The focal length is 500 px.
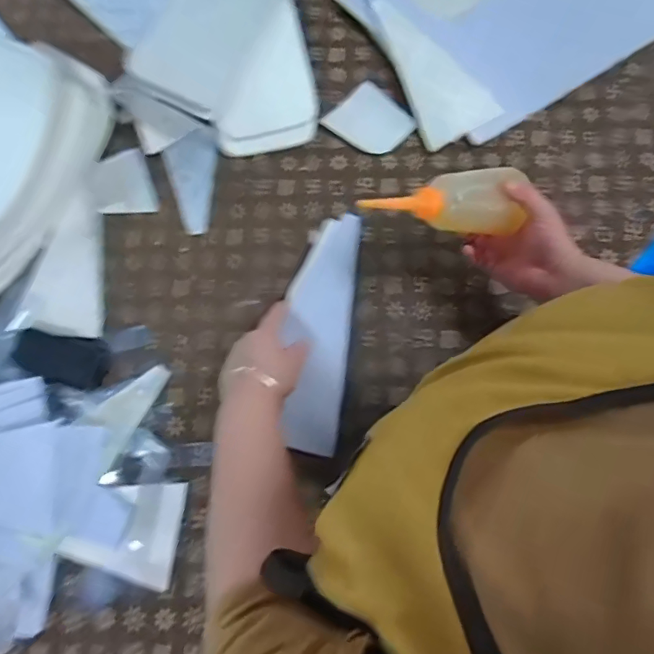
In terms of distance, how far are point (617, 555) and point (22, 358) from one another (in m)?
0.607

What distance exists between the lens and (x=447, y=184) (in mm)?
507

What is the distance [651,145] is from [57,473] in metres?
0.809

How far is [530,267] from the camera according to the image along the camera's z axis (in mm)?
506

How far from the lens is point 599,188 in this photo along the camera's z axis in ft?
2.057

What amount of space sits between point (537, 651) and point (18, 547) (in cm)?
54.9

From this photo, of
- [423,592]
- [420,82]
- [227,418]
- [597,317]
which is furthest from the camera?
[420,82]

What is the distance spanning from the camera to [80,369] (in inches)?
22.91

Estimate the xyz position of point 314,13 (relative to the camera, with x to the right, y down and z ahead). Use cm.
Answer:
(-1.8, -43.7, 69.8)

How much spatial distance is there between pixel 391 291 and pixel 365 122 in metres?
0.231

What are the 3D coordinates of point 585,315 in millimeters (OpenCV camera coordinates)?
(149, -7, 287)

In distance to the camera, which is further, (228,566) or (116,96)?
(116,96)

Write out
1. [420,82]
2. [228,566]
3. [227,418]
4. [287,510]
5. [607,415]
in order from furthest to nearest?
[420,82] → [227,418] → [287,510] → [228,566] → [607,415]

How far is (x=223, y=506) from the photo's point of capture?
0.369 metres

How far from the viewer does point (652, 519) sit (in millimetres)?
191

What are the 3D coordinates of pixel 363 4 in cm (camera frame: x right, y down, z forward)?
(4.9, -44.2, 68.7)

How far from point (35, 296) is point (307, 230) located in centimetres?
34.0

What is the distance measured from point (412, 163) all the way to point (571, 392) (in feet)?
1.502

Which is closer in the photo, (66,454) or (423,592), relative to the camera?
(423,592)

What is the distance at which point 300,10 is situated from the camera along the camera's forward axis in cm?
68.6

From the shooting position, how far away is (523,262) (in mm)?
508

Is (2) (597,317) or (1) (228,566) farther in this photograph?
(1) (228,566)

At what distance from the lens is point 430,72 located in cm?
62.0
